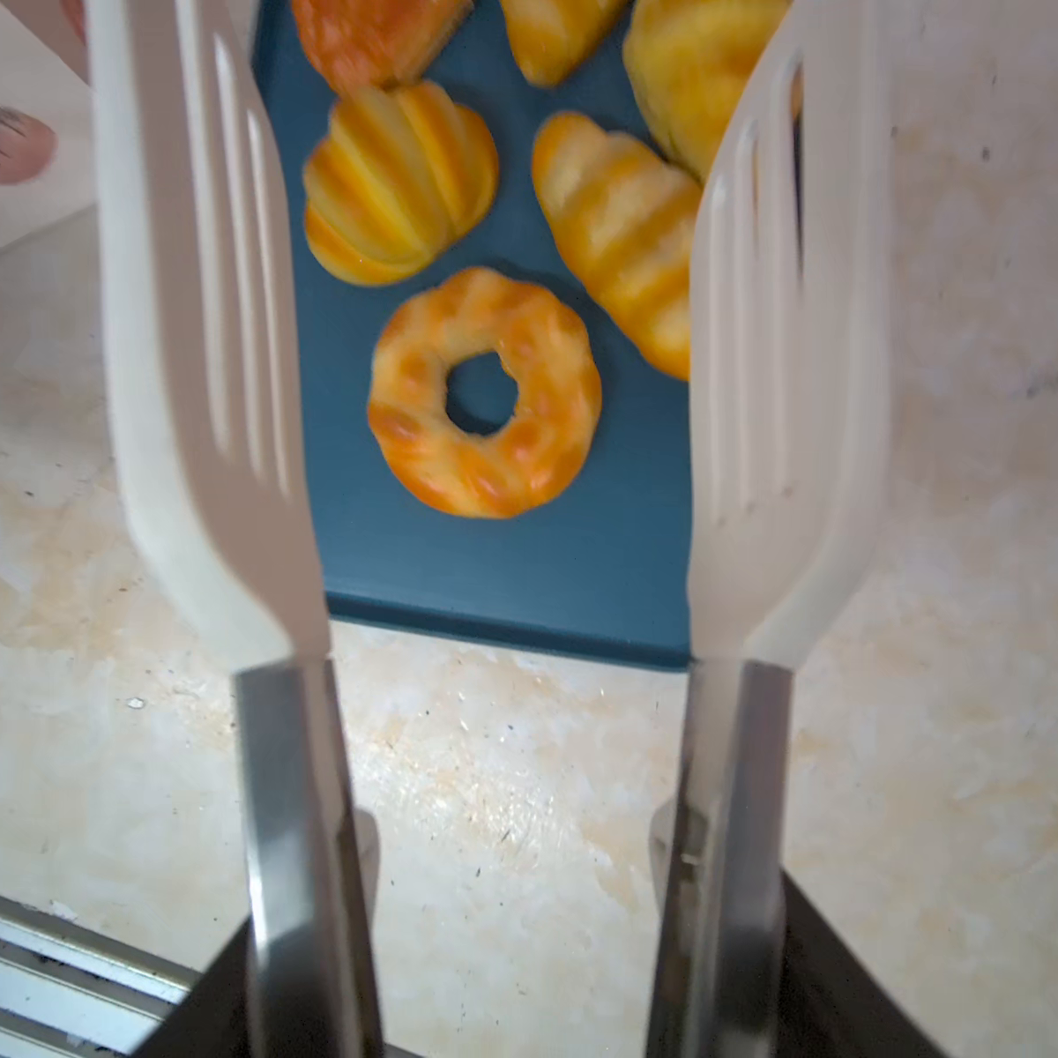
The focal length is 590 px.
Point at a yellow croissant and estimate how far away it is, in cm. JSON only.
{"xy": [401, 170], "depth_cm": 24.1}
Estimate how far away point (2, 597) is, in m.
0.291
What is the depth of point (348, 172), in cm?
24.2
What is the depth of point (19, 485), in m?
0.291
